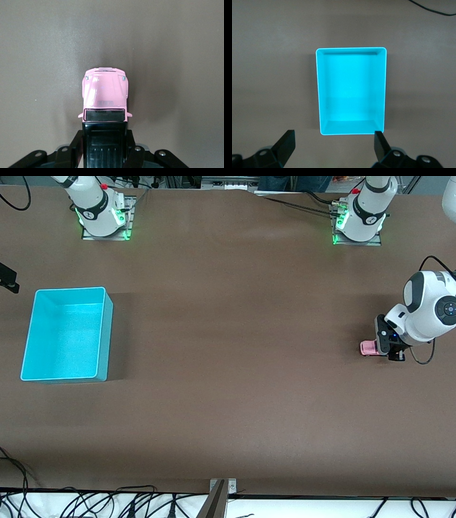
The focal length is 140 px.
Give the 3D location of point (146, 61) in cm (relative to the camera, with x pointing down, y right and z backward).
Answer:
(-2.9, 4.0, -16.5)

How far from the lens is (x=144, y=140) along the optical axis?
0.180 metres

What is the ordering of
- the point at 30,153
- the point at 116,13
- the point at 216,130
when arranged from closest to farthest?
the point at 30,153
the point at 116,13
the point at 216,130

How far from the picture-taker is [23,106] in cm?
16.4

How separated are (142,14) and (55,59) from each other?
11.5 centimetres

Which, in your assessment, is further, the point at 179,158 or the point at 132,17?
the point at 179,158

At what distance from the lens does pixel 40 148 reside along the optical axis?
173mm

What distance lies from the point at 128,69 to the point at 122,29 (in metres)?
0.047

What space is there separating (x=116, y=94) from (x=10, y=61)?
0.426 feet

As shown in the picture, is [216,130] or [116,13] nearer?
[116,13]

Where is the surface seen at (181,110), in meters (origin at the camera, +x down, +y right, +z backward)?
(0.033, 0.090, -0.177)

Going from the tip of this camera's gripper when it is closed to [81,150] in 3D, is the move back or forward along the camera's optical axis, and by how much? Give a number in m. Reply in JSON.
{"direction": "back", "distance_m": 0.020}

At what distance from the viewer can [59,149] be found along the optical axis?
0.383ft

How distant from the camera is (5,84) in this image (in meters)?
0.159

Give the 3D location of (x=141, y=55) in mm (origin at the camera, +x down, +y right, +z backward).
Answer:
(-37, 34, -164)

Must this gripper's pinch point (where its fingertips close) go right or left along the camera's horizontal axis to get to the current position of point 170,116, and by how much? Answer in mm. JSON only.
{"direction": "right", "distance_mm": 85}

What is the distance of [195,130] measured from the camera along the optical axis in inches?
7.16

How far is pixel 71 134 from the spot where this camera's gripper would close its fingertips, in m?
0.043

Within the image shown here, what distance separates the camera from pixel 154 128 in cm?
17.8

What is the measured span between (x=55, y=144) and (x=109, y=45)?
0.141 metres

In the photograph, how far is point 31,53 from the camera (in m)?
0.156

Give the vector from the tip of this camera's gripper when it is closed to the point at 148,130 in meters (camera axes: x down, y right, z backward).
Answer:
(-0.002, 0.057, -0.014)

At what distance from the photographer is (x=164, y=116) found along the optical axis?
0.176 meters

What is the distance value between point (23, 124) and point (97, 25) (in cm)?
15.1

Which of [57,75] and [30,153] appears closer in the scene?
[30,153]

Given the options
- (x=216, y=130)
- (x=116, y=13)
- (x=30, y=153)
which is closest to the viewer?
(x=30, y=153)

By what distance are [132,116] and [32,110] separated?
0.409 feet
